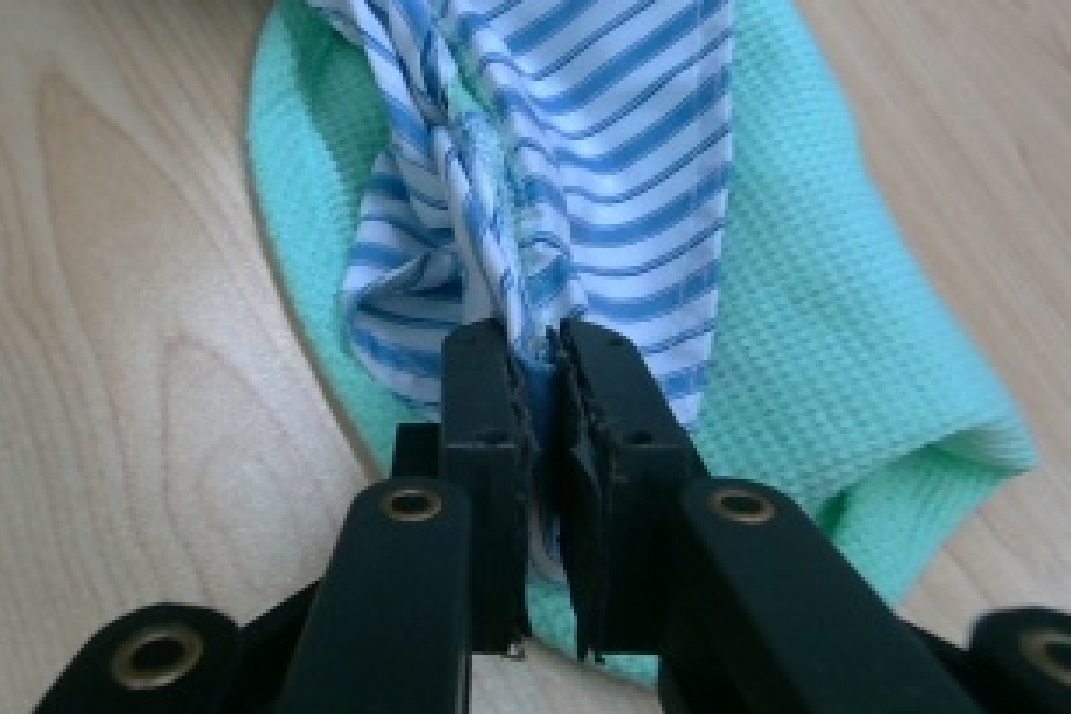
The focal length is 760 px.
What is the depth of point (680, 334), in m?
0.114
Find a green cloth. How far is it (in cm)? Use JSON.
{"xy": [859, 414], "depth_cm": 11.9}
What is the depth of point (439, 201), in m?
0.113
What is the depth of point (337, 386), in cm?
12.6
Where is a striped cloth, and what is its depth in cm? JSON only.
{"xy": [537, 26], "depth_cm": 14.1}
